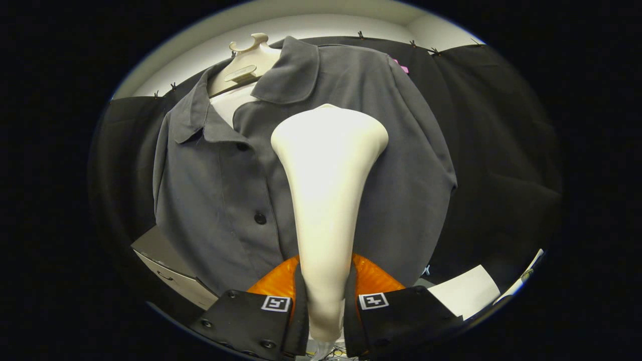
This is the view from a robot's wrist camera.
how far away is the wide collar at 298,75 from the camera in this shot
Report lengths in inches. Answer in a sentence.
In this image, the depth of the wide collar at 298,75 is roughly 5 inches.
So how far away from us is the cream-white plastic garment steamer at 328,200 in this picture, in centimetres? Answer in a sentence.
Looking through the camera, the cream-white plastic garment steamer at 328,200 is about 10 centimetres away.
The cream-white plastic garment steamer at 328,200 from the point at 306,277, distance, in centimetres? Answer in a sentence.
In the real scene, the cream-white plastic garment steamer at 328,200 and the point at 306,277 are separated by 6 centimetres, point to point.
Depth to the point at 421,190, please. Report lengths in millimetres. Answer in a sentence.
The estimated depth of the point at 421,190 from the camera is 160 millimetres.
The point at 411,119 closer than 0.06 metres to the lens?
no
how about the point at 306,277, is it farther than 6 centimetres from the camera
yes
